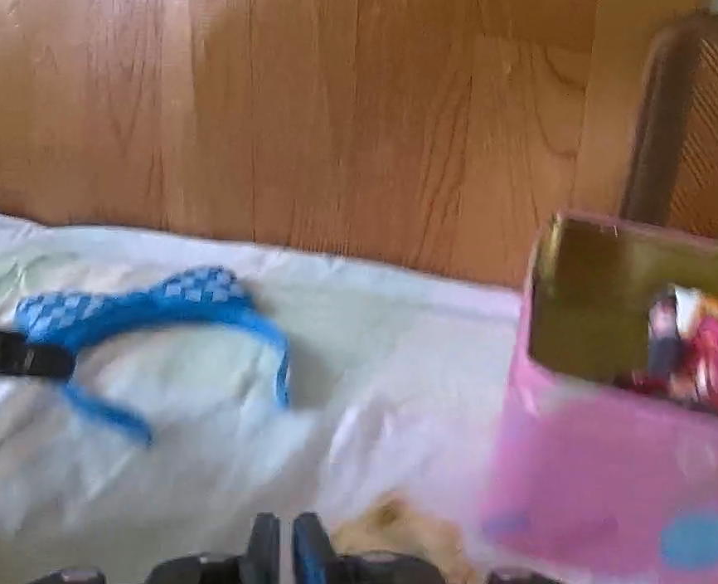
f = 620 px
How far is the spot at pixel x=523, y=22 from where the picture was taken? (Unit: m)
That's 0.424 m.
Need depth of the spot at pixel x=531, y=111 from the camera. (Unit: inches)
It's roughly 17.8 in from the lens.
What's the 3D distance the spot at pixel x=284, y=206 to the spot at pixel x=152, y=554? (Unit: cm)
Straight line: 38.4 cm.
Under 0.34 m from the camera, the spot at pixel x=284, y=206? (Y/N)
N.
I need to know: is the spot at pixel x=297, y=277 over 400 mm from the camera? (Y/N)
Y.
